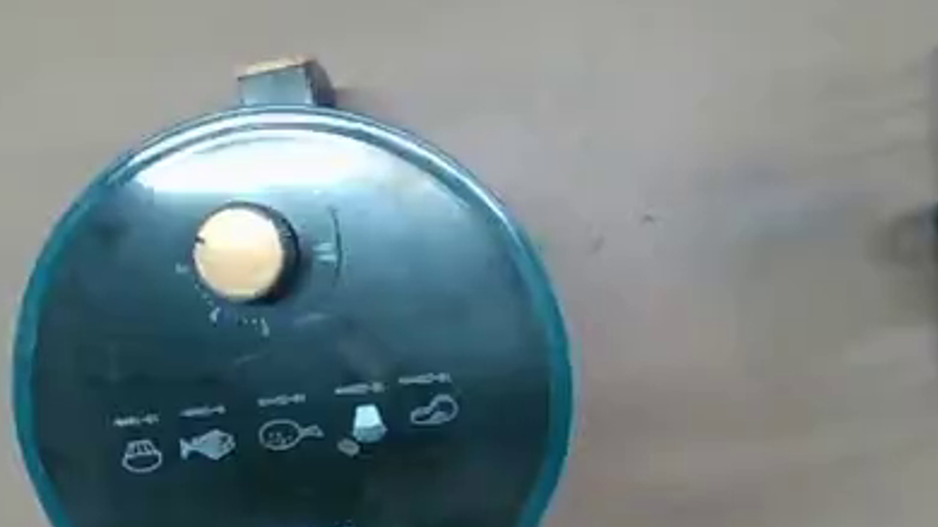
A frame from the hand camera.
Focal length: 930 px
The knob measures 33 mm across.
